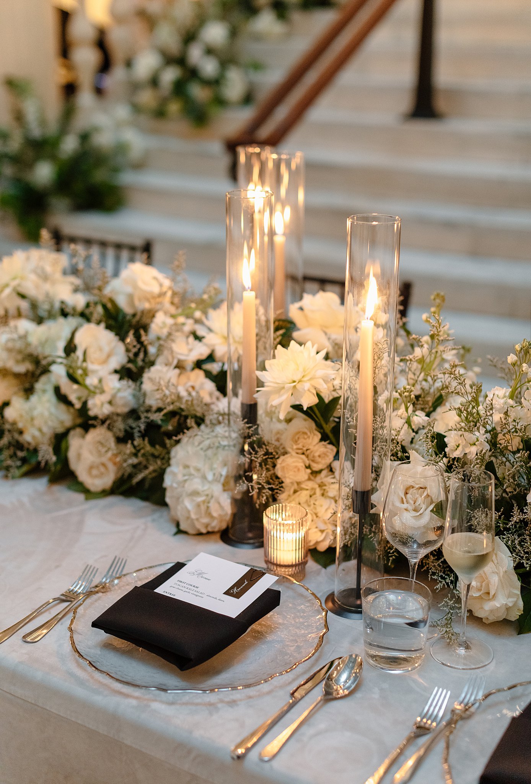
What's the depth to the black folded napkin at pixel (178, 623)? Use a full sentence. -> The black folded napkin at pixel (178, 623) sits 1.59 meters from the camera.
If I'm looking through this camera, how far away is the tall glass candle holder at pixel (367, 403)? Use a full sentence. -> The distance between the lens and the tall glass candle holder at pixel (367, 403) is 1.64 meters.
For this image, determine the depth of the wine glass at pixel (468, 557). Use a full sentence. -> The depth of the wine glass at pixel (468, 557) is 1.53 meters.
